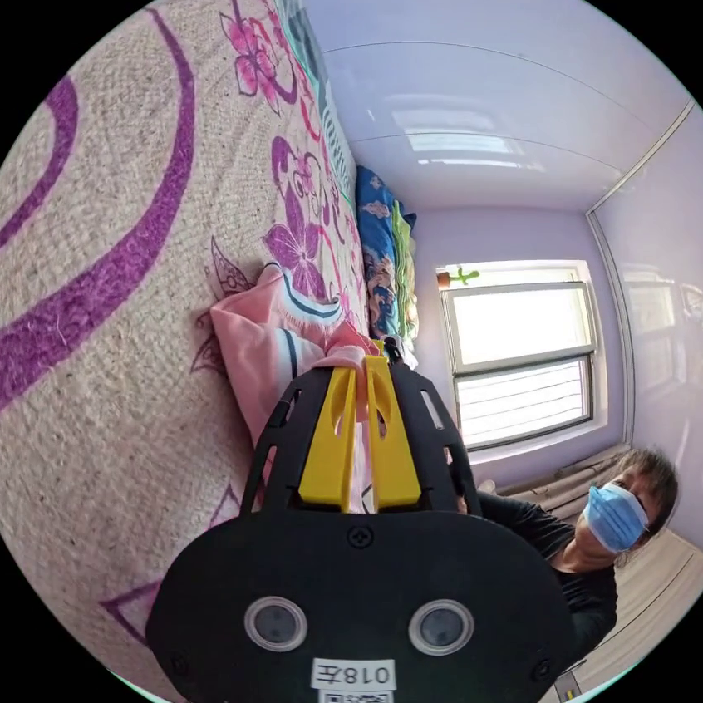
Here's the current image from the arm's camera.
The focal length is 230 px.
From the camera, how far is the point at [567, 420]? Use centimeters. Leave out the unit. 148.2
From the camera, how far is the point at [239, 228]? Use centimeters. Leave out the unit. 14.3
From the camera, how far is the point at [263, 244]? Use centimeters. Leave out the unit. 17.7
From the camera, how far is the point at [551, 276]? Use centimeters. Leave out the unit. 153.1
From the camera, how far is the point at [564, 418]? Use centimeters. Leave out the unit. 150.7
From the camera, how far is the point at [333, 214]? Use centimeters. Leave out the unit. 47.4
